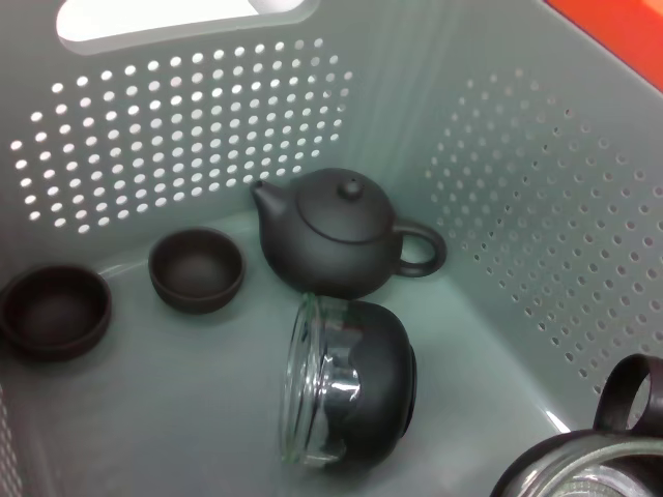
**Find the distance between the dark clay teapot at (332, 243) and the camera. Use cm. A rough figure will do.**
About 33 centimeters.

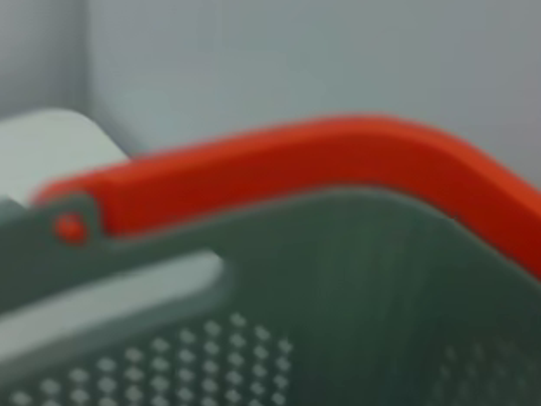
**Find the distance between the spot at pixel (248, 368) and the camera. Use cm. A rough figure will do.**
About 40 centimeters.

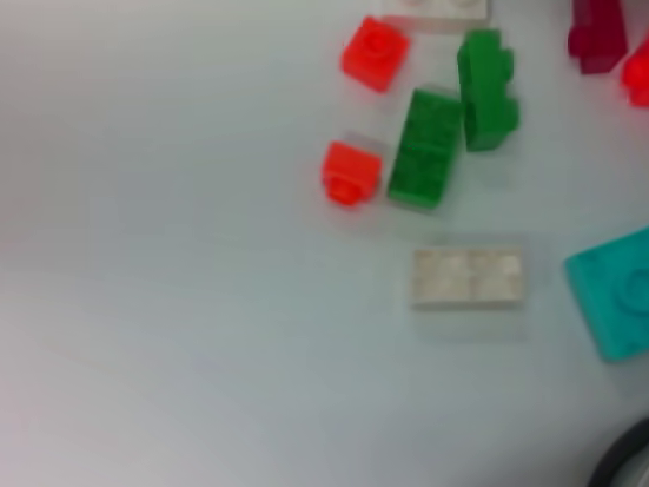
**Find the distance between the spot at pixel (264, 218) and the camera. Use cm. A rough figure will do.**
About 21 centimeters.

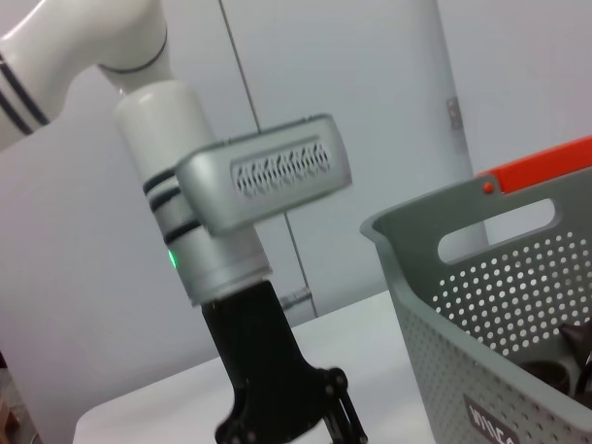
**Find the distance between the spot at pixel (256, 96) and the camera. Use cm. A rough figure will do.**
About 79 centimeters.

